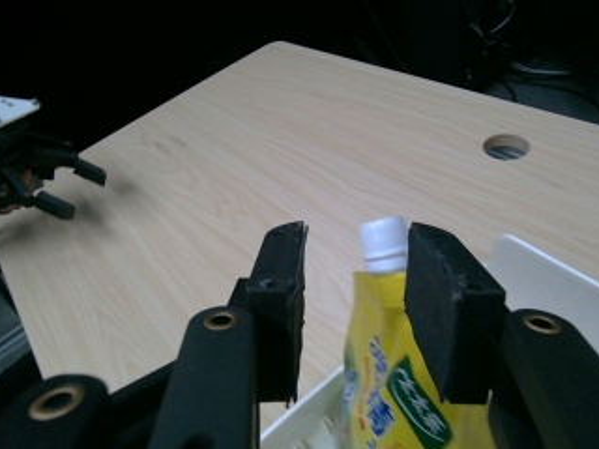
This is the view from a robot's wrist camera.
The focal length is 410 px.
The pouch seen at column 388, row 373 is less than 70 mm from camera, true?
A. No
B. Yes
A
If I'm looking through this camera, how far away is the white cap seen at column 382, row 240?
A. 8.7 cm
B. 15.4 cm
B
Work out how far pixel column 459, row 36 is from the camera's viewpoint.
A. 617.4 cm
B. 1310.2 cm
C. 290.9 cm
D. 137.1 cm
D
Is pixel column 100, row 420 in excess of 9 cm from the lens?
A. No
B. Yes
A
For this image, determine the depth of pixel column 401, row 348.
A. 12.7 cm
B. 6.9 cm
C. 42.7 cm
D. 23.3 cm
A
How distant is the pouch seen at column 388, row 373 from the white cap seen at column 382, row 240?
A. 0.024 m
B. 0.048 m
B
